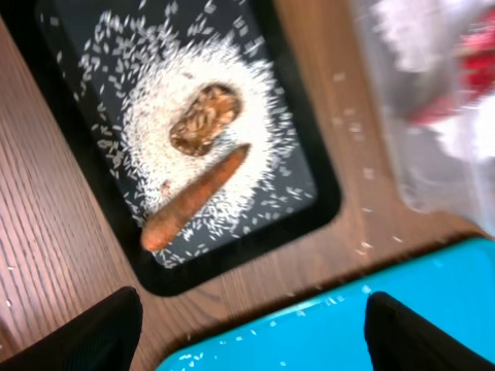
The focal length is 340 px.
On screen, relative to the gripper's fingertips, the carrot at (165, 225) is higher.
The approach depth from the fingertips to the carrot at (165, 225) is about 16.4 centimetres.
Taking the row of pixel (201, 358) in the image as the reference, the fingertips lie above it.
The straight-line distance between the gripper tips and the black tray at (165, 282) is 21.9 centimetres.
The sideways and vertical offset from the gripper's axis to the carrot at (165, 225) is 7.4 centimetres left and 7.9 centimetres down.
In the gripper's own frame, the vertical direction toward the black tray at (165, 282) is down.
